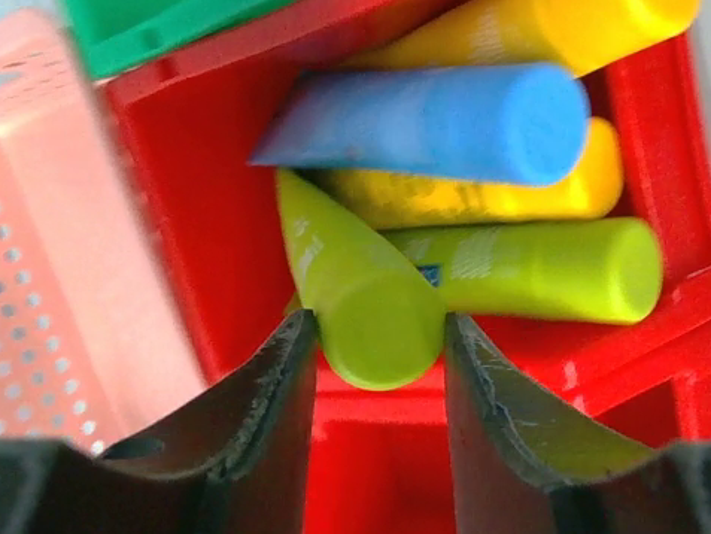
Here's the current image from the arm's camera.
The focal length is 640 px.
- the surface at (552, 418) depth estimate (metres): 0.083
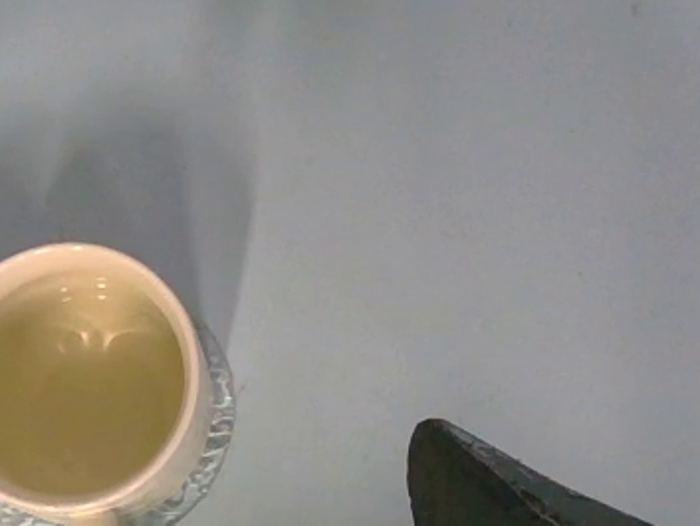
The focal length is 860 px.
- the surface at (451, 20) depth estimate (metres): 0.428
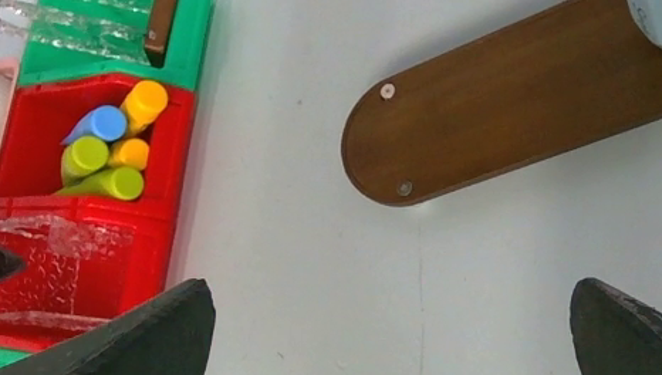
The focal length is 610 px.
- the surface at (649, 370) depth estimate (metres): 0.098
